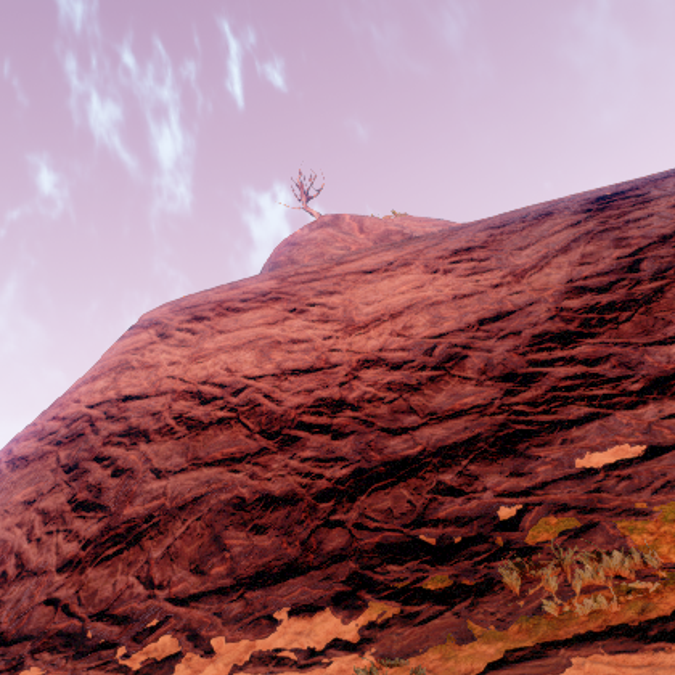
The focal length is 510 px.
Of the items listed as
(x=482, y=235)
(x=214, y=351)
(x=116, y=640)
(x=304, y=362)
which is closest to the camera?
(x=116, y=640)

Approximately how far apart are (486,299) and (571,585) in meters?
6.20

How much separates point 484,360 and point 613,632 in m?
4.74

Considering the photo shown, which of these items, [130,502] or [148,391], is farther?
[148,391]

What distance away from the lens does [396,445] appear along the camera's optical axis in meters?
5.53

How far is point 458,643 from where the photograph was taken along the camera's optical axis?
249 cm

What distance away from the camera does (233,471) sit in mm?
5958

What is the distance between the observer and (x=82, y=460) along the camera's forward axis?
23.7 ft

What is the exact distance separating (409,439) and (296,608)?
244 cm

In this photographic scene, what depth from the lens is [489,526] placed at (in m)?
3.67

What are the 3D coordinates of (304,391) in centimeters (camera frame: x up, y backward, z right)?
(-83, -756, -50)

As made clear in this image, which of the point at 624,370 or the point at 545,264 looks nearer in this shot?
the point at 624,370

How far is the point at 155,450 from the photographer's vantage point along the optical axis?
6.94 meters

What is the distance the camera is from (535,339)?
6.74m

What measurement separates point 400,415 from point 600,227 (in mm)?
5488

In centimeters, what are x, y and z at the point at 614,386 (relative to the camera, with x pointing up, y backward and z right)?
(-51, -513, 276)

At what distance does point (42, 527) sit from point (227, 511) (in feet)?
9.00

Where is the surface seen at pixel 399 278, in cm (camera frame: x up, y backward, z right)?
(115, -1081, 126)

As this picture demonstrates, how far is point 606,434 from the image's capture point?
4345mm

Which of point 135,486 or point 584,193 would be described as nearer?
point 135,486

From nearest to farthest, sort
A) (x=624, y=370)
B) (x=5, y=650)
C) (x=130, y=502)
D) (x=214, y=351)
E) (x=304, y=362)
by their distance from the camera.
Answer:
(x=5, y=650), (x=624, y=370), (x=130, y=502), (x=304, y=362), (x=214, y=351)

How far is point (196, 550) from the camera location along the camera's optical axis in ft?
15.9

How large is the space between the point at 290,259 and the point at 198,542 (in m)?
21.3
